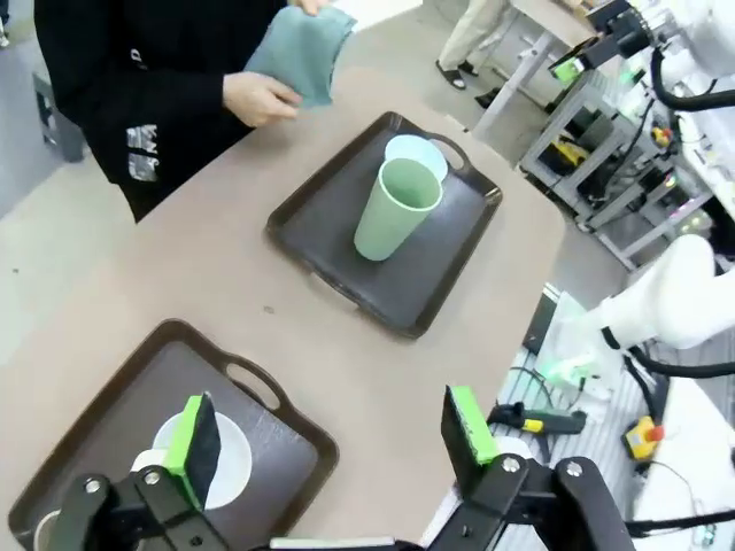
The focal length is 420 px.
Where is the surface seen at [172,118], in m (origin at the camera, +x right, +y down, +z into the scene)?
(-0.260, -0.231, 0.511)

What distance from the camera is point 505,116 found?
2.522m

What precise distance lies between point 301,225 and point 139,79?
33.2 cm

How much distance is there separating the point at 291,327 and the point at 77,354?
30.3 centimetres

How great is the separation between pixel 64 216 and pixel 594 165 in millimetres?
2532

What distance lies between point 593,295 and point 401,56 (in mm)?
1914

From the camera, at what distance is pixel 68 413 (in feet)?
1.406

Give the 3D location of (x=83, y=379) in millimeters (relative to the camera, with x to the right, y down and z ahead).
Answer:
(-361, 125, 453)

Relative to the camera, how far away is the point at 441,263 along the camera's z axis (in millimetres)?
685

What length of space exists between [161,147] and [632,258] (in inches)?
102.92

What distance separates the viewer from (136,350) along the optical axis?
1.530ft

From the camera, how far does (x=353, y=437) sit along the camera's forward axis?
0.531 m

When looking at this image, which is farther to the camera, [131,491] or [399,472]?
[399,472]

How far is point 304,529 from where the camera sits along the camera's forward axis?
0.462 metres

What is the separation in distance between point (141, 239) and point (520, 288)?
0.641 meters

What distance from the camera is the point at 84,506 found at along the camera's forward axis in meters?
0.070

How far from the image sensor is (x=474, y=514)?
0.076 meters

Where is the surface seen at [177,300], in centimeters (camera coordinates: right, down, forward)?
(-25.0, 2.2, 53.8)

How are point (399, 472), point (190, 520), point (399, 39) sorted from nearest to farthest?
point (190, 520) < point (399, 472) < point (399, 39)

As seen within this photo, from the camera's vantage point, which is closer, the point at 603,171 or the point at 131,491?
the point at 131,491

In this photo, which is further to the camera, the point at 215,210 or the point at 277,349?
the point at 215,210

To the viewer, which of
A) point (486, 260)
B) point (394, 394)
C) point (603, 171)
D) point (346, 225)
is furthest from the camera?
point (603, 171)

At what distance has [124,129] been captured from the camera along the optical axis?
511 millimetres
